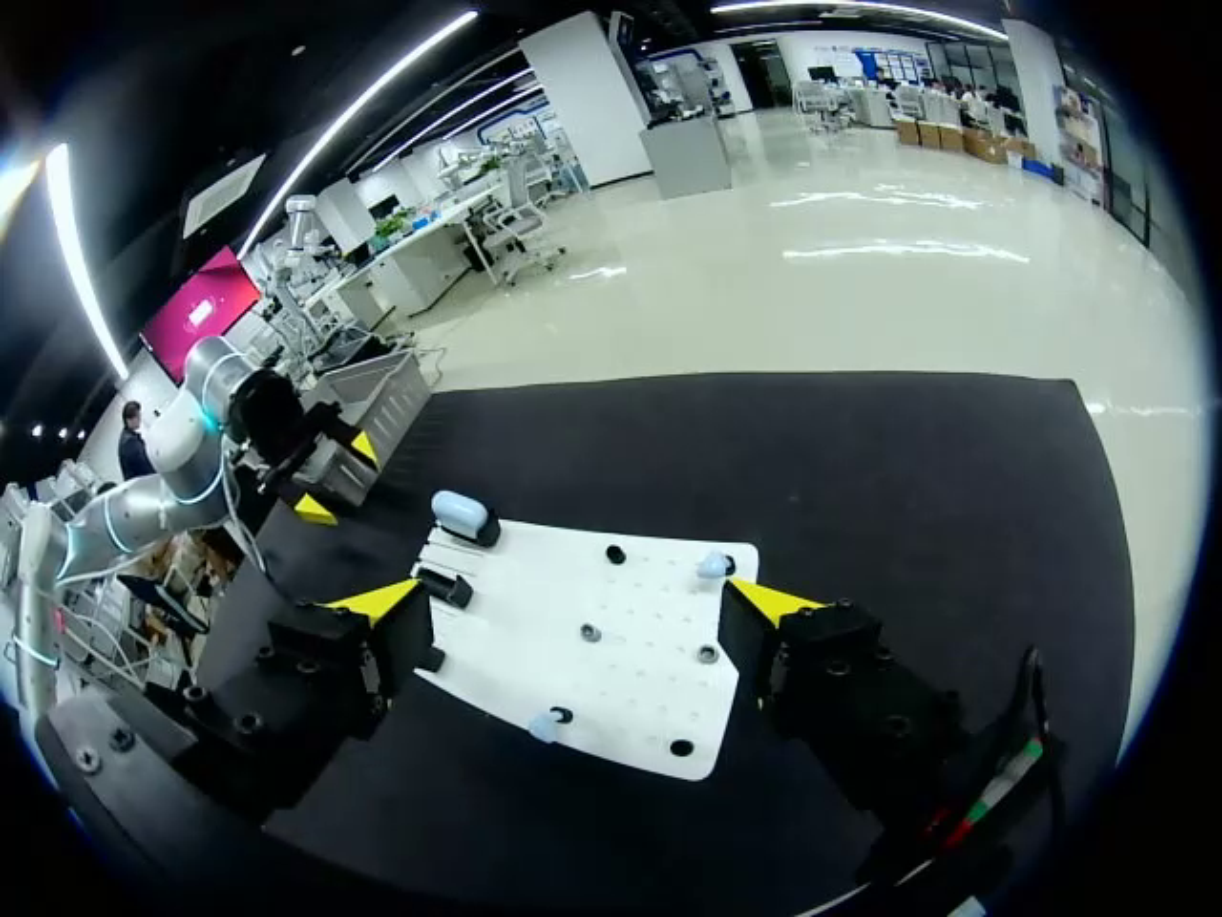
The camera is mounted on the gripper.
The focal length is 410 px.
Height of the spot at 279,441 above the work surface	15.3 centimetres
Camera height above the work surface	25.9 centimetres
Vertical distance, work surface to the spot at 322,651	21.4 centimetres
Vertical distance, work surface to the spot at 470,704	0.0 centimetres
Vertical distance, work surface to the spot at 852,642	17.2 centimetres
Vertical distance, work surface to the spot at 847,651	17.1 centimetres
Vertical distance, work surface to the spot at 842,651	17.1 centimetres
